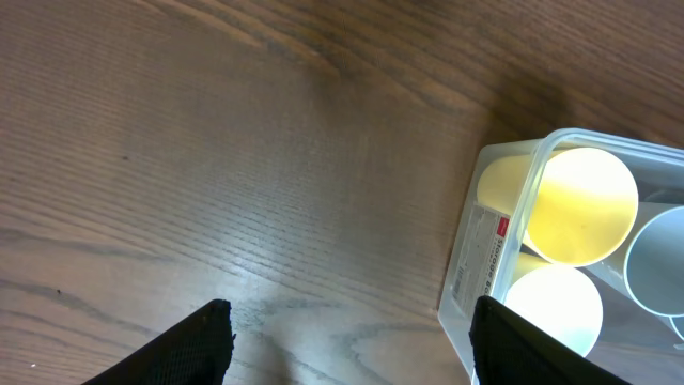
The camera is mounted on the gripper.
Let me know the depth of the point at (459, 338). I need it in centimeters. 26.7 centimeters, roughly.
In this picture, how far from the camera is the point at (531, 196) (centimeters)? Its depth is about 20.0 centimeters.
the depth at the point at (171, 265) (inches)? 11.0 inches.
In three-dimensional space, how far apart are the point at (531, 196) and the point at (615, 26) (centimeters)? That's roughly 20.5 centimeters.
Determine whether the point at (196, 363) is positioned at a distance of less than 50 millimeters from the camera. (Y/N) N
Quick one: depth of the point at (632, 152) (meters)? Close to 0.203 meters.
